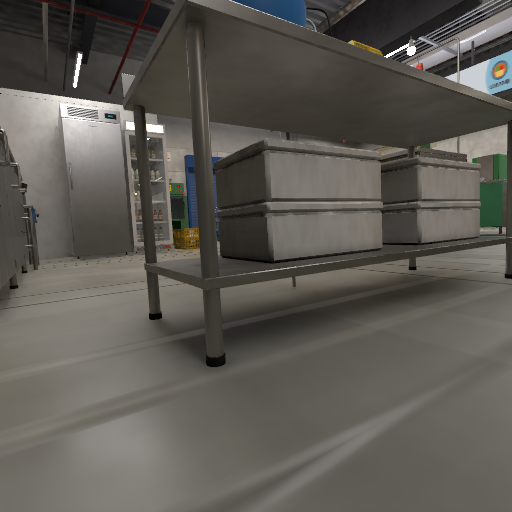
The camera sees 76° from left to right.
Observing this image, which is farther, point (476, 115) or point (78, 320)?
point (476, 115)

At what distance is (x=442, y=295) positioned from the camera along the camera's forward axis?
1264 millimetres

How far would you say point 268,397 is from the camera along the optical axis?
575 mm

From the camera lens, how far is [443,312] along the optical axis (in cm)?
103.6

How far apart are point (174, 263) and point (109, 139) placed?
4172 mm

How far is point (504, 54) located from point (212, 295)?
6407 mm

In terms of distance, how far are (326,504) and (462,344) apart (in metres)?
0.588

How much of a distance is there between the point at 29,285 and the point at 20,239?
0.333 meters

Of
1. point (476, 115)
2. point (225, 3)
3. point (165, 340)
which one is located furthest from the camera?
point (476, 115)

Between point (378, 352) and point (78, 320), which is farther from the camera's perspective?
point (78, 320)

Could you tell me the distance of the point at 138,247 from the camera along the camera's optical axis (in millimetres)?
4969

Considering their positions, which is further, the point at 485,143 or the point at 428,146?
the point at 485,143

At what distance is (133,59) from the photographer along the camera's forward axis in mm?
7518

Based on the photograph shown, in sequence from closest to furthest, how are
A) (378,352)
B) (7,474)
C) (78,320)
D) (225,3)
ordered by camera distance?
(7,474), (225,3), (378,352), (78,320)

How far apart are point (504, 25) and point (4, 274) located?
6.868 metres

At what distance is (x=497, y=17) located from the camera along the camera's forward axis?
15.768 feet

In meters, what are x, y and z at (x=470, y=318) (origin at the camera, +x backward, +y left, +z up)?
(-0.961, -0.628, -0.183)

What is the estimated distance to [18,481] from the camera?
0.406 meters

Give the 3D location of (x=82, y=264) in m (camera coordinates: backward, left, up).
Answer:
(-3.518, 1.860, -0.091)

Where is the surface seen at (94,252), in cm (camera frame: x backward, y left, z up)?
(-445.7, 219.4, 4.8)

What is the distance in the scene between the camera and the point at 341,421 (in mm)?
494

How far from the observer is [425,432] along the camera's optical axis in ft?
1.505

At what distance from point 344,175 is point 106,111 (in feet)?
14.683
